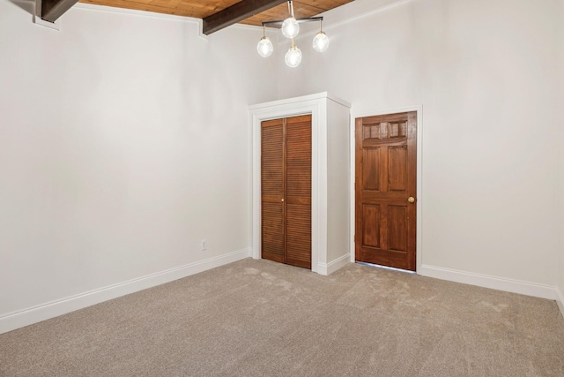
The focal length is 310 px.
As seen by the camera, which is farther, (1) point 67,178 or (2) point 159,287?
(2) point 159,287

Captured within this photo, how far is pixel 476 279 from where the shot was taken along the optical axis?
137 inches

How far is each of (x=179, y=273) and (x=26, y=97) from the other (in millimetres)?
2298

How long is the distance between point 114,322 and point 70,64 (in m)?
2.34

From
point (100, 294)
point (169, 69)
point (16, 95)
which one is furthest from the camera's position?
point (169, 69)

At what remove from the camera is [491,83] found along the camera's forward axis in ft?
11.0

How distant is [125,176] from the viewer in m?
3.25

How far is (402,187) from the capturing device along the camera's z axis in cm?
396

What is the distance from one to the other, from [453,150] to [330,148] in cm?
141

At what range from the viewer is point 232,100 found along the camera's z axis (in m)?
4.39

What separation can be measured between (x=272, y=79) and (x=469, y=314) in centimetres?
413

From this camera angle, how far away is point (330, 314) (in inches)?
109

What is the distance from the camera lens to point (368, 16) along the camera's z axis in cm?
419

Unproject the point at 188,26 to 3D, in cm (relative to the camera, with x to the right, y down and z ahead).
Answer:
(-114, -197, 380)

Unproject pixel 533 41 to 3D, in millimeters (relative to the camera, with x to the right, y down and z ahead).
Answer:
(2515, -1471, 3121)

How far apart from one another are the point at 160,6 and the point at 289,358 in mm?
3572

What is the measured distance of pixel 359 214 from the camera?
14.2ft

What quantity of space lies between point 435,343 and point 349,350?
2.14 ft

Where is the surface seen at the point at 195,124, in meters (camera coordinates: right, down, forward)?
(-1.09, -0.80, 3.92)

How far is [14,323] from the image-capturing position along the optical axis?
2.54 metres

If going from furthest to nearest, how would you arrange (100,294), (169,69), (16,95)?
(169,69), (100,294), (16,95)

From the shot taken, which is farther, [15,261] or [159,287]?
[159,287]

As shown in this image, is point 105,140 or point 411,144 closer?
point 105,140
